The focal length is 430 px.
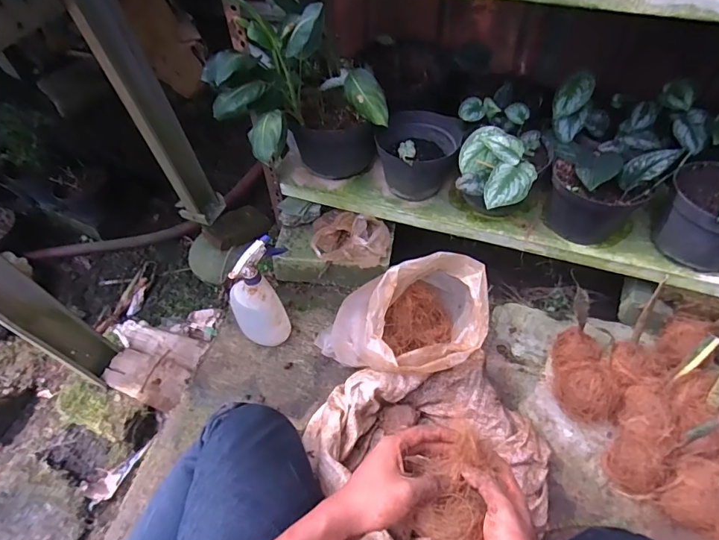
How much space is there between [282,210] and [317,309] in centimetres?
24.6

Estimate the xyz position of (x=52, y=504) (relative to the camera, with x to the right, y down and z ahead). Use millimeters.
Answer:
(-545, 416, 768)

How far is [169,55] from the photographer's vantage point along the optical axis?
3.727ft

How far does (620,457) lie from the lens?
2.280 feet

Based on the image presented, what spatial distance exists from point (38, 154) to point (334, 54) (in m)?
0.886

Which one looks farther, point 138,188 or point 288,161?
point 138,188

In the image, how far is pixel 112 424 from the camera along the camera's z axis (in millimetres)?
832

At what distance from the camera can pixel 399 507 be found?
1.413 ft

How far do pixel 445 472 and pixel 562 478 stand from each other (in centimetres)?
38.3

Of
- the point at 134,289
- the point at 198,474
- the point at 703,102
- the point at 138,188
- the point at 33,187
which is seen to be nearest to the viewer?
the point at 198,474

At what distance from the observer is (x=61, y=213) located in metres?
1.243

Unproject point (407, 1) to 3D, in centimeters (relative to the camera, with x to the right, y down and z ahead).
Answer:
(12.2, -67.5, 109.4)

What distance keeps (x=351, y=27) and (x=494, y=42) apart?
36.4 cm

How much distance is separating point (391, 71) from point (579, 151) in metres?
0.470

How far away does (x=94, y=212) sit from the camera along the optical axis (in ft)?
3.820

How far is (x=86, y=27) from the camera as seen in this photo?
71.0 centimetres

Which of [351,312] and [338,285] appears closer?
[351,312]

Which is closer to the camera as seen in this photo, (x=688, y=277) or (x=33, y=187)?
(x=688, y=277)

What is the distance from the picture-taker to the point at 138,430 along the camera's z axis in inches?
33.61

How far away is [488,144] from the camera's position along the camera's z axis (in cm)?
70.8

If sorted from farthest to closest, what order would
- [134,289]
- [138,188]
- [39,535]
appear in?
[138,188], [134,289], [39,535]

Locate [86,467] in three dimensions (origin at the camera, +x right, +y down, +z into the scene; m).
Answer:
(-0.536, 0.387, 0.851)

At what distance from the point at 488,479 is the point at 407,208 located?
597mm
